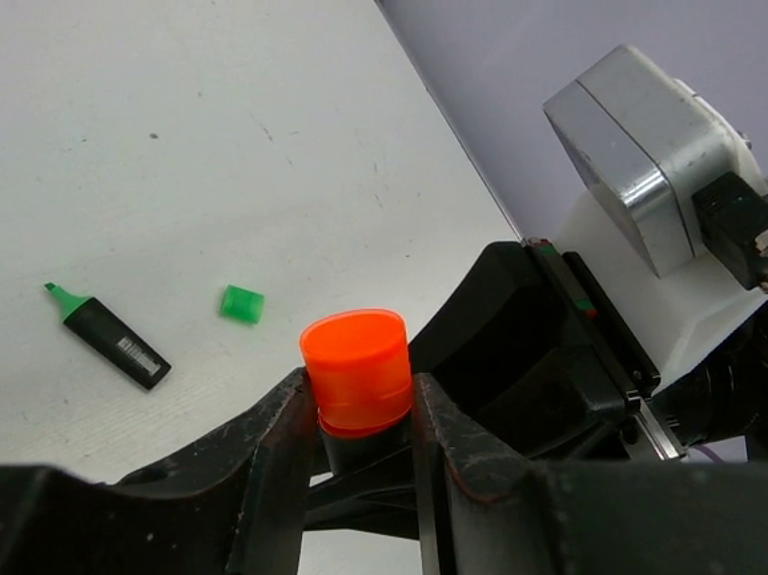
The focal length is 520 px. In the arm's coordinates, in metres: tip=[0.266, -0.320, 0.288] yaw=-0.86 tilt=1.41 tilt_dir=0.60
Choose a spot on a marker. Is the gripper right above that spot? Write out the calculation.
Marker: at (87, 316)
Going straight down, the gripper lands at: (363, 383)
Error right in the image ≈ -0.073 m
Error up in the image ≈ 0.117 m
Image right, in the arm's axes = (cos(yaw), sin(yaw)) = (cos(-0.86), sin(-0.86)) = (0.652, -0.758)
Image up, in the arm's axes = (-sin(yaw), cos(yaw)) = (0.758, 0.652)
Move = error right × image right + error up × image up = -0.073 × (0.652, -0.758) + 0.117 × (0.758, 0.652) = (0.041, 0.132) m
Target = tip + move = (0.266, -0.320) + (0.041, 0.132) = (0.307, -0.188) m
Distance to move = √(0.041² + 0.132²) = 0.138 m
Lined up (within 0.02 m)? 0.138 ≥ 0.02, so no
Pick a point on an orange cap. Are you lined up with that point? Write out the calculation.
Orange cap: at (356, 349)
Going straight down, the gripper lands at: (363, 383)
Error right in the image ≈ -0.014 m
Error up in the image ≈ -0.001 m
Image right, in the arm's axes = (cos(yaw), sin(yaw)) = (cos(-0.86), sin(-0.86)) = (0.652, -0.758)
Image up, in the arm's axes = (-sin(yaw), cos(yaw)) = (0.758, 0.652)
Move = error right × image right + error up × image up = -0.014 × (0.652, -0.758) + (-0.001) × (0.758, 0.652) = (-0.010, 0.010) m
Target = tip + move = (0.266, -0.320) + (-0.010, 0.010) = (0.256, -0.310) m
Distance to move = √((-0.010)² + 0.010²) = 0.014 m
Lined up (within 0.02 m)? 0.014 < 0.02, so yes
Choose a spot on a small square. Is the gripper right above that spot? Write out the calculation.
Small square: at (242, 305)
Going straight down, the gripper lands at: (363, 383)
Error right in the image ≈ 0.033 m (measured parallel to the ground, though from here the point appears left of the landing spot)
Error up in the image ≈ 0.159 m
Image right, in the arm's axes = (cos(yaw), sin(yaw)) = (cos(-0.86), sin(-0.86)) = (0.652, -0.758)
Image up, in the arm's axes = (-sin(yaw), cos(yaw)) = (0.758, 0.652)
Move = error right × image right + error up × image up = 0.033 × (0.652, -0.758) + 0.159 × (0.758, 0.652) = (0.142, 0.079) m
Target = tip + move = (0.266, -0.320) + (0.142, 0.079) = (0.408, -0.241) m
Distance to move = √(0.142² + 0.079²) = 0.162 m
Lined up (within 0.02 m)? 0.162 ≥ 0.02, so no
